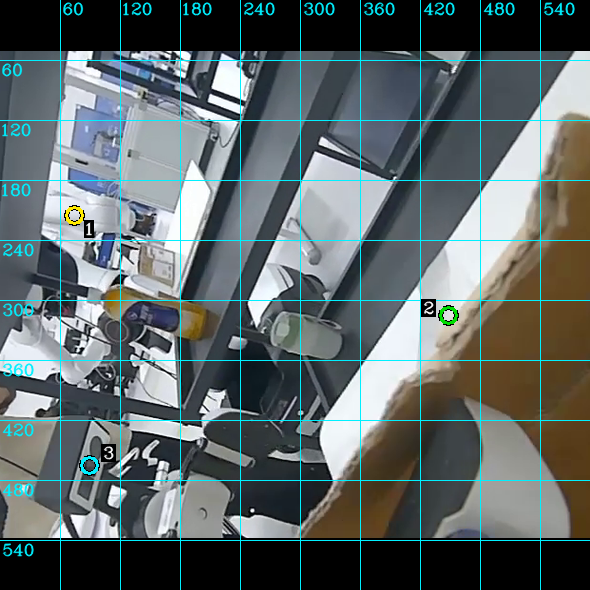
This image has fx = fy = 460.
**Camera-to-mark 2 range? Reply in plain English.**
The depth is 485 mm.

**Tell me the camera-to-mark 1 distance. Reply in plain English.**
I'd estimate 1261 mm.

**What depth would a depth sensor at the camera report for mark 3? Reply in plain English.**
Close to 289 mm.

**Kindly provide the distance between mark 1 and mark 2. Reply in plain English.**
Roughly 1120 mm.

